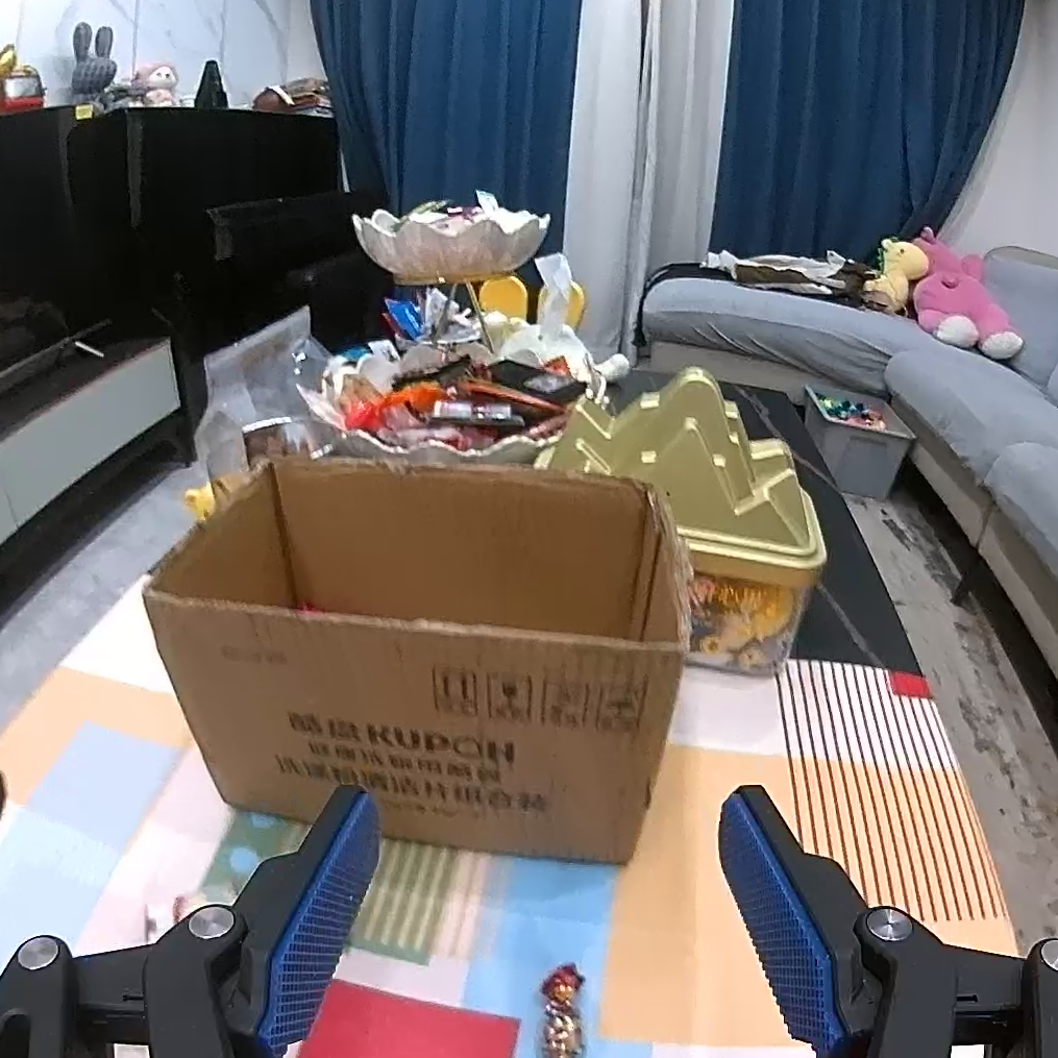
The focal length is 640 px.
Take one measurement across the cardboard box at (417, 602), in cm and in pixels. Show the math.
True size ≈ 20.1 cm
Edge pixels: (390, 834), (434, 468)
Apparent size = √((434 − 390)² + (834 − 468)²) = 369 px
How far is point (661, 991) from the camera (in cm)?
26.8
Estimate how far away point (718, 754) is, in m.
0.391
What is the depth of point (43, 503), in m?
1.096
